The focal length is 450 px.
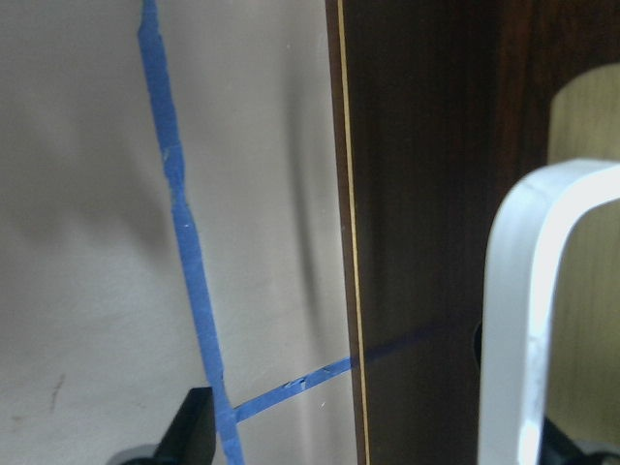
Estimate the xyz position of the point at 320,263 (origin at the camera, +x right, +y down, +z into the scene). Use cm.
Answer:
(0.3, 1.8, 25.9)

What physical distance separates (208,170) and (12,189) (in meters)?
0.080

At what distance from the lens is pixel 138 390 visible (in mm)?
222

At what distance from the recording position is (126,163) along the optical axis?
196 millimetres

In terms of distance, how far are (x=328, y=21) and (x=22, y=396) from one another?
22.7cm

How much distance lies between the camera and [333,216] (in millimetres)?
257

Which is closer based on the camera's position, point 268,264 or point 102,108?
point 102,108

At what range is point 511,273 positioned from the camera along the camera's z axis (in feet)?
0.421

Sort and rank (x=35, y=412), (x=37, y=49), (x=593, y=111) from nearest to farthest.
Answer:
(x=593, y=111) → (x=37, y=49) → (x=35, y=412)

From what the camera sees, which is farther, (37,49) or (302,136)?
(302,136)

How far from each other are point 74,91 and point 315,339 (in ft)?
0.589

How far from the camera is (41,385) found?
0.198m

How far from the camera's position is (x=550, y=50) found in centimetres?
17.9

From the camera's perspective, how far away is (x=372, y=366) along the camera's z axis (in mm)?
281

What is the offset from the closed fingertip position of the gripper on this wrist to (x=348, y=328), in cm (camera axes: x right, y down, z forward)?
(0.9, 0.3, 12.1)

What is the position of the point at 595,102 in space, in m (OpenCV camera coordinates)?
(0.094, -0.043, 0.150)

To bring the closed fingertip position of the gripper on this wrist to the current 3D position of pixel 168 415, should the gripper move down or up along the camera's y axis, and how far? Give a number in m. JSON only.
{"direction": "down", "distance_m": 0.037}

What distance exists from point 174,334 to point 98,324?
3.6 centimetres

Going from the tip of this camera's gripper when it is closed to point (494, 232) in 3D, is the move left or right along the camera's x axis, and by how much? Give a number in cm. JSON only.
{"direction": "right", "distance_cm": 4.3}

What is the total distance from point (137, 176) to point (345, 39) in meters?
0.124

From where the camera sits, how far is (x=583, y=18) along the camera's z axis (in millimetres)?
172

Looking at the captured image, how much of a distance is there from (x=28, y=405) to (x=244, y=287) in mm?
109

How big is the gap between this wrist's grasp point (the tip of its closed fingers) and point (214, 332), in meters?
0.099

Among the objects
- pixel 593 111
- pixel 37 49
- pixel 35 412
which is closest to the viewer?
pixel 593 111

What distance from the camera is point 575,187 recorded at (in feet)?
0.415

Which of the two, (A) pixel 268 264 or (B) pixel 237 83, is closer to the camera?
(B) pixel 237 83

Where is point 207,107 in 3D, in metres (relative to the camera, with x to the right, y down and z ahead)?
(-0.049, -0.058, 0.208)
